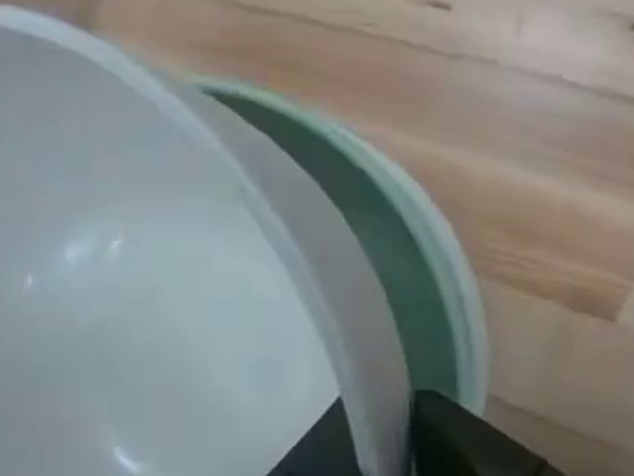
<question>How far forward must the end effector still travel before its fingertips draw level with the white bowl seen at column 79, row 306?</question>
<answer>2.4 in</answer>
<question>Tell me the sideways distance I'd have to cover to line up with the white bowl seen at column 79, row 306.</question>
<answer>3.2 in left</answer>
